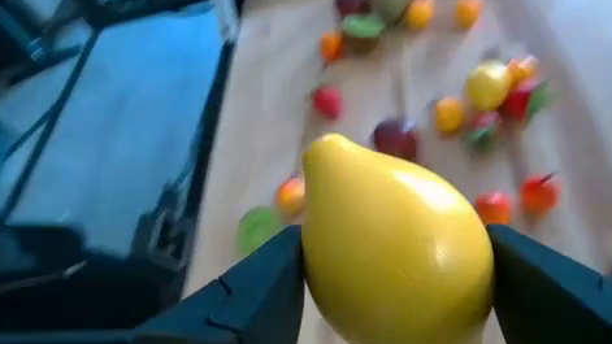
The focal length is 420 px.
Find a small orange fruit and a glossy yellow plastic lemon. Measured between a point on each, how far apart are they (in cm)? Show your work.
Small orange fruit: pixel (471, 3), depth ≈ 48.1 cm
Glossy yellow plastic lemon: pixel (395, 239), depth ≈ 8.6 cm
Offset in the image plane ≈ 23.6 cm
Depth offset = 48.1 - 8.6 = 39.5 cm
Straight-line distance = sqrt(offset in the image plane^2 + depth offset^2) = sqrt(23.6^2 + 39.5^2) = 46.0 cm
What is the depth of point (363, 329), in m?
0.089
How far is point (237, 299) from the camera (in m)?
0.067
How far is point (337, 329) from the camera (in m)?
0.095
